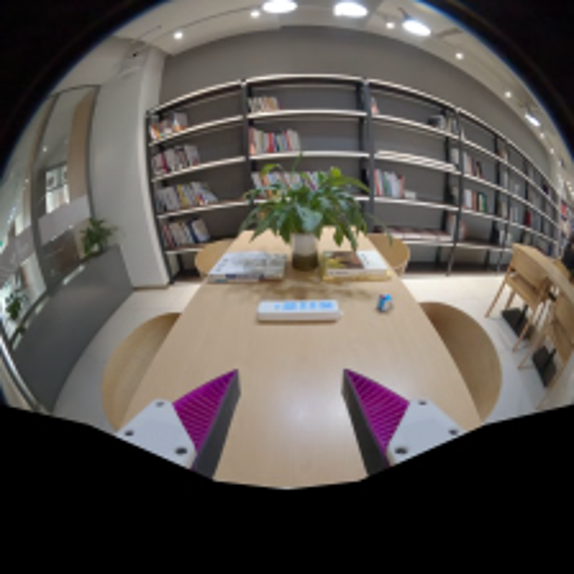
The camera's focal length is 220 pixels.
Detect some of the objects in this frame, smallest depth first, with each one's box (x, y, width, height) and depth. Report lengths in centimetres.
1. wooden table: [123, 264, 356, 223]; 31.6 cm
2. wooden chair: [102, 313, 77, 117]; 51.7 cm
3. small blue object: [377, 295, 15, 18]; 54.1 cm
4. white power strip: [256, 300, 87, 20]; 54.4 cm
5. green potted plant: [241, 154, 128, 118]; 58.3 cm
6. stacked book: [320, 251, 70, 31]; 71.0 cm
7. stacked book: [208, 251, 79, 33]; 77.0 cm
8. wooden chair: [366, 233, 44, 41]; 107.5 cm
9. wooden chair: [195, 241, 38, 36]; 110.4 cm
10. stacked book: [249, 97, 30, 16]; 149.8 cm
11. stacked book: [149, 113, 38, 28]; 153.3 cm
12. stacked book: [249, 128, 51, 26]; 168.7 cm
13. stacked book: [151, 144, 49, 33]; 174.8 cm
14. stacked book: [374, 169, 31, 31]; 181.9 cm
15. stacked book: [154, 182, 64, 31]; 198.7 cm
16. stacked book: [161, 218, 49, 31]; 220.3 cm

